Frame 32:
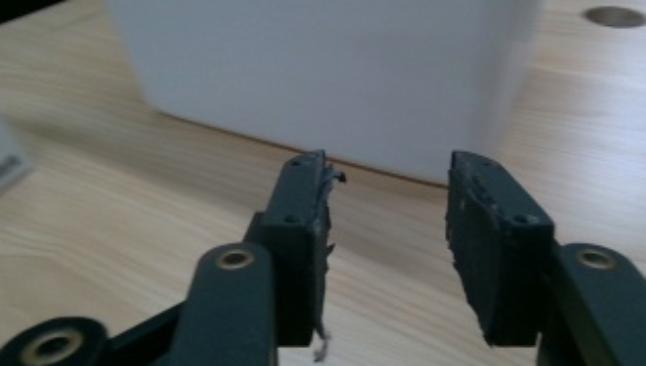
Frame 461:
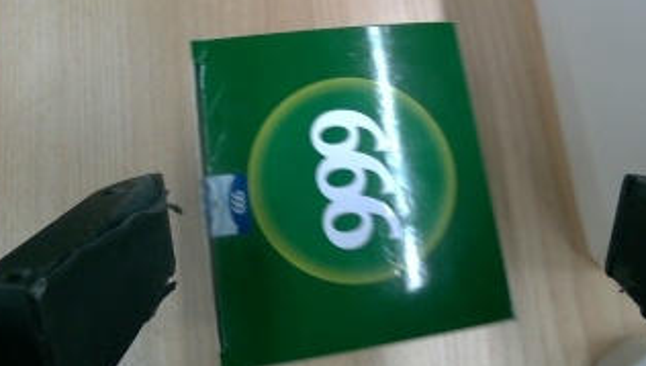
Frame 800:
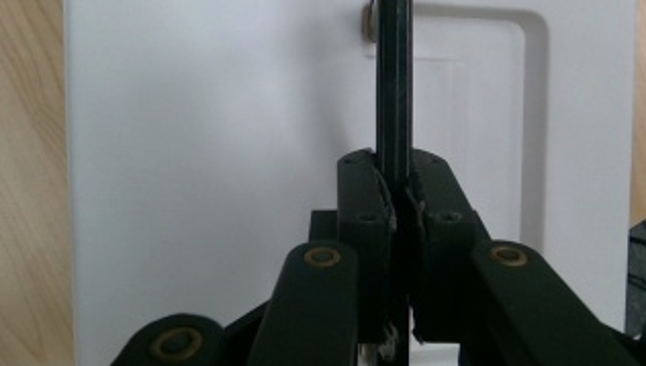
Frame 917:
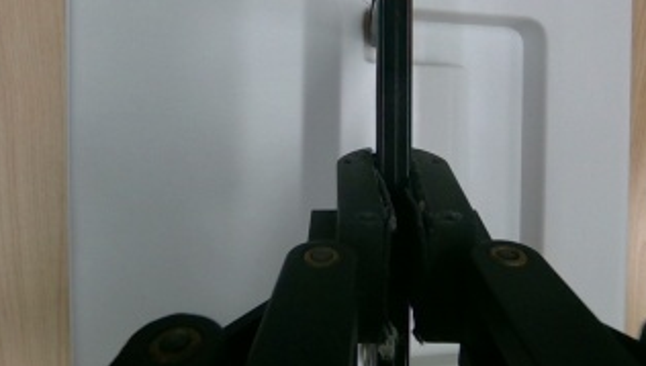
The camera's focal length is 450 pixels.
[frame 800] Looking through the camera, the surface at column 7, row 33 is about 21.3 cm away.
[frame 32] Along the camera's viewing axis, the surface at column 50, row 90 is 34.0 cm out.
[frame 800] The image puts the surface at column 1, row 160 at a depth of 21.7 cm.
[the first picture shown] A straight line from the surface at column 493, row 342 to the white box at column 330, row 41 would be 14.0 cm long.
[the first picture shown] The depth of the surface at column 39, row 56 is 39.7 cm.
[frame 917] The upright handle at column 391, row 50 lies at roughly 8.9 cm from the camera.
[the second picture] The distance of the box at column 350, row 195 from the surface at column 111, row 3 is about 15.5 cm.
